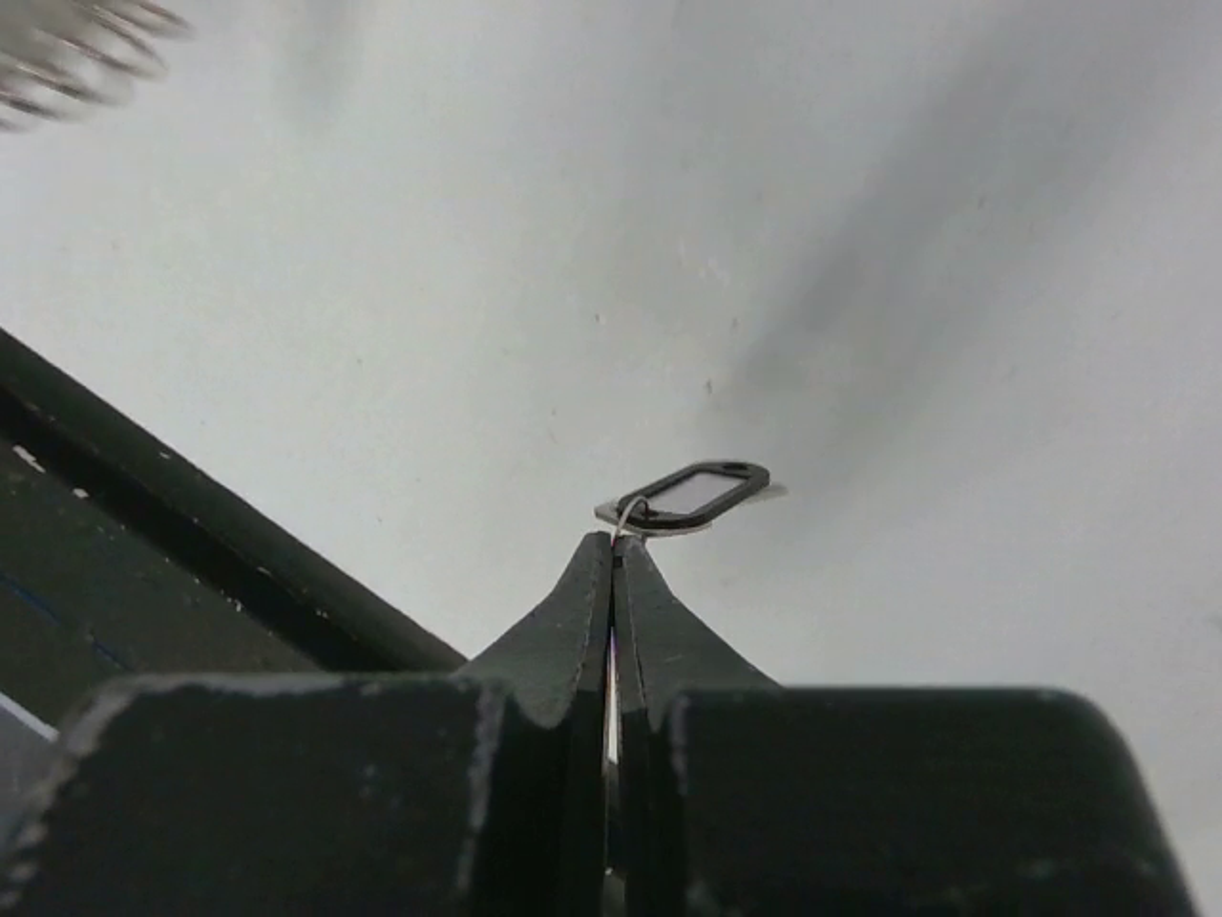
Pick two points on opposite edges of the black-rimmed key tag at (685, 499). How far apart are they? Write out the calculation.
Actual size ≈ 1.9 cm
Endpoints: (674, 474), (698, 528)
Apparent size = √((698 − 674)² + (528 − 474)²) = 59 px
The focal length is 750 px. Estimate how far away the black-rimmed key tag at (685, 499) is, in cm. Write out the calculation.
Depth = focal length × actual size ÷ apparent size = 750 × 1.9 ÷ 59 = 24.2 cm
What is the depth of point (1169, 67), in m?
0.176
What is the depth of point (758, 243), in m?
0.208
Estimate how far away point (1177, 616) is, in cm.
21.3
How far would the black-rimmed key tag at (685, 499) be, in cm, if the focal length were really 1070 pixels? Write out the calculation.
Depth = focal length × actual size ÷ apparent size = 1070 × 1.9 ÷ 59 = 34.5 cm
